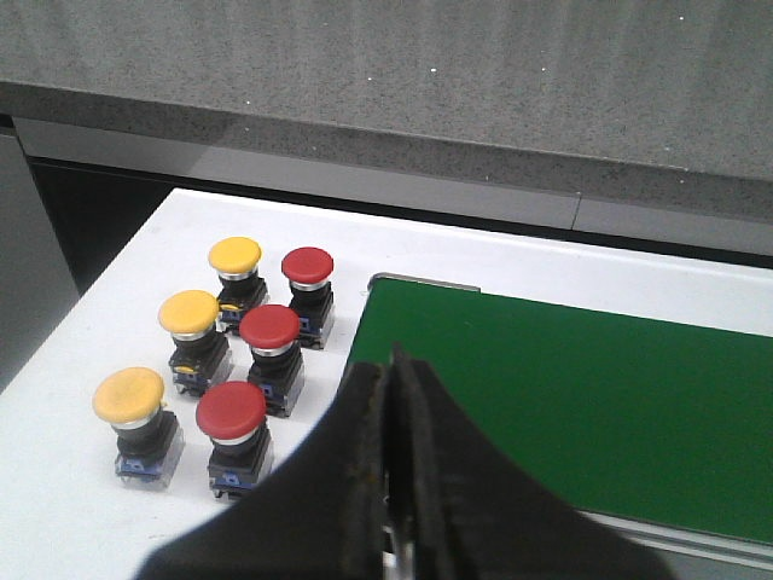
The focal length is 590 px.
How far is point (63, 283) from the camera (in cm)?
78.2
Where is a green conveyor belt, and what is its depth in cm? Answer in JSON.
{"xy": [640, 417], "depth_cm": 34.5}
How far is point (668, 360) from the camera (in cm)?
37.8
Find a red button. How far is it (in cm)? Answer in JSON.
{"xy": [230, 411], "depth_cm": 33.5}
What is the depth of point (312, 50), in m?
0.681
